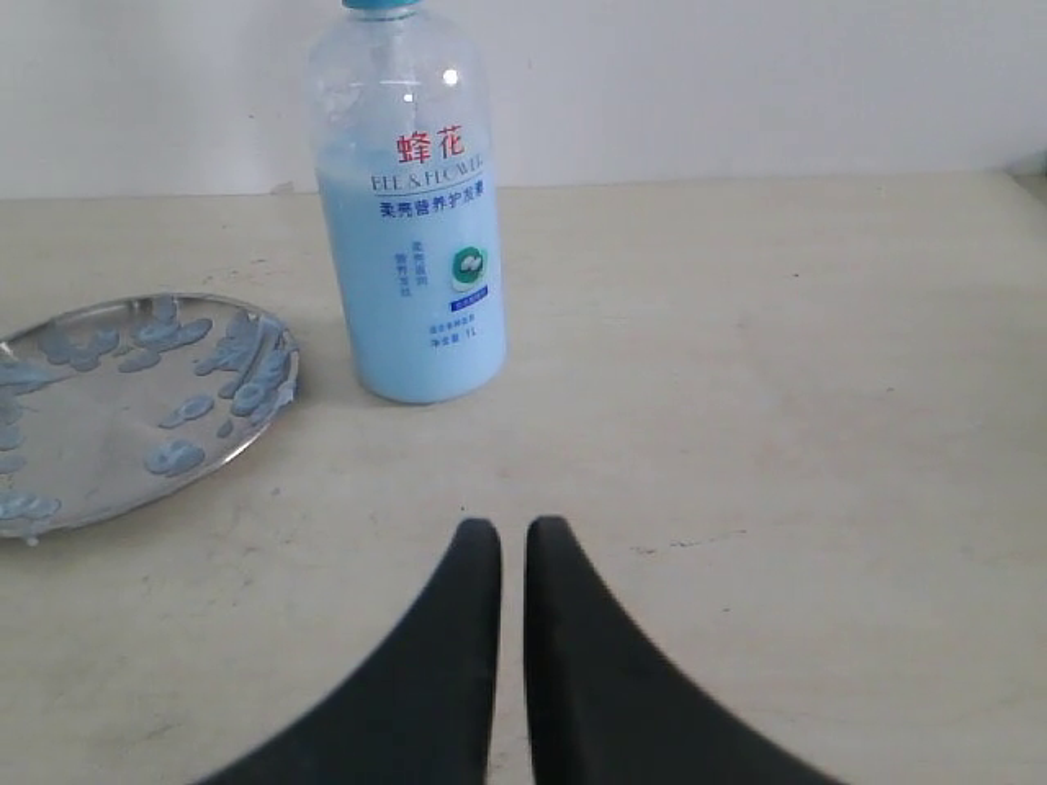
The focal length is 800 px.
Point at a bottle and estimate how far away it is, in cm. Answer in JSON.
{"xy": [395, 85], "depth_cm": 34.6}
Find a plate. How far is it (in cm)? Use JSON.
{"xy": [133, 396], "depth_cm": 45.7}
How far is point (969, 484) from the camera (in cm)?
37.0
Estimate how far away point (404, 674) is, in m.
0.076
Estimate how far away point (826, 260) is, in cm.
55.0
